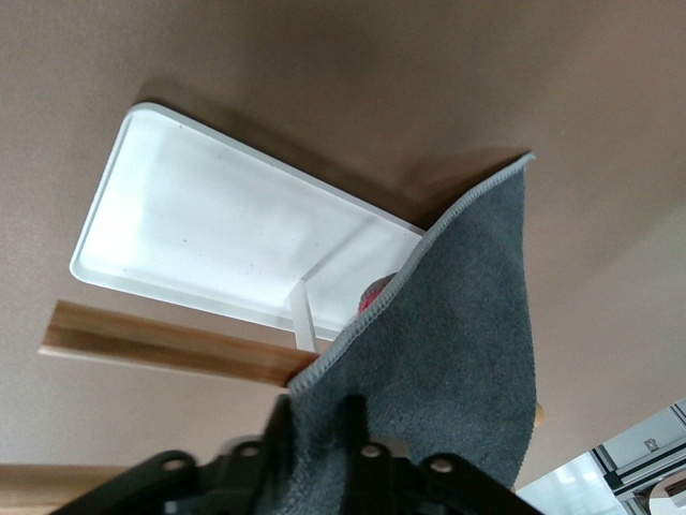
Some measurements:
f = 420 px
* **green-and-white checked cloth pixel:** not in this picture
* **the cloth near (450, 343) compared to the spot at pixel (474, 172), nearer:** the cloth near (450, 343)
* **narrow white tray pixel:** (213, 235)
* **direct distance the wooden strip near (162, 343)–the spot at pixel (212, 344):** 0.6 inches
